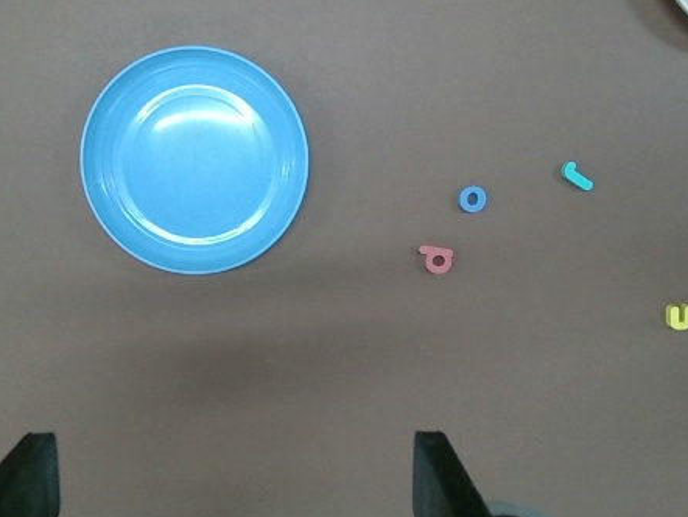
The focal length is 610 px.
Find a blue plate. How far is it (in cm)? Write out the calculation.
Pixel: (193, 144)
Endpoints: (81, 160), (307, 160)
Size in the image = 307 - 81 = 226 px
True size ~ 19.6 cm
Distance = focal length * true size / size in the image = 610 * 19.6 / 226 = 52.9 cm
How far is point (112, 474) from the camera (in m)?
0.577
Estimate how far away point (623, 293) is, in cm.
57.8
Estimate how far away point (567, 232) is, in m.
0.568
